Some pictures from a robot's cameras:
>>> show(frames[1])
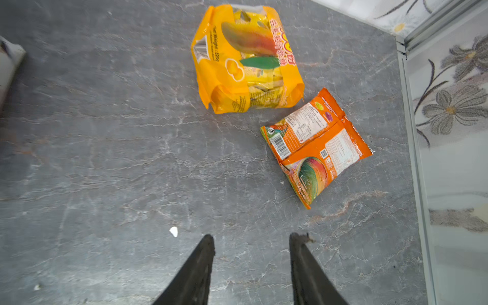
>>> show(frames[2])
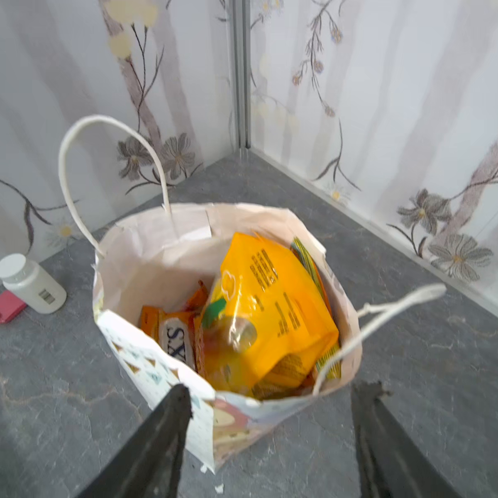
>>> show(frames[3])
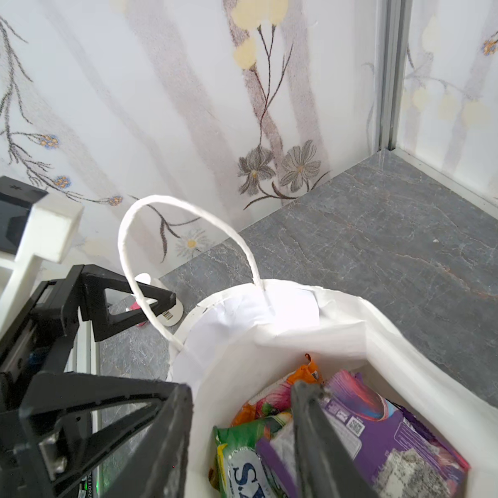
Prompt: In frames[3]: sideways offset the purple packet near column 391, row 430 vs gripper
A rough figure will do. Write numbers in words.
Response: right by thirteen centimetres

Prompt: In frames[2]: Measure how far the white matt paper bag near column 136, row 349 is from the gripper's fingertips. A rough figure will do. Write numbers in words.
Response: fifteen centimetres

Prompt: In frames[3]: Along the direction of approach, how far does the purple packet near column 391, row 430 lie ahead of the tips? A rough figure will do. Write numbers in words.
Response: eight centimetres

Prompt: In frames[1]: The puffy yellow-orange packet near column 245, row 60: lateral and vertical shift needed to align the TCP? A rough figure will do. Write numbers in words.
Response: left by zero centimetres; up by eight centimetres

